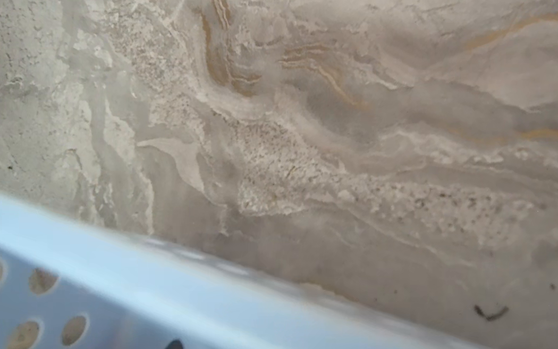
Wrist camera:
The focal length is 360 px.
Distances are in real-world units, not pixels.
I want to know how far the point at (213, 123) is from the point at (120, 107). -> 5.0 centimetres
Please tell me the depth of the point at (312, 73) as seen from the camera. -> 13.1 centimetres
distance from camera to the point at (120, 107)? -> 16.1 centimetres
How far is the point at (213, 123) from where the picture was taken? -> 14.1 centimetres
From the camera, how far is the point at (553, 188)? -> 9.5 centimetres
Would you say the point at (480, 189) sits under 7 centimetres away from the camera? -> no
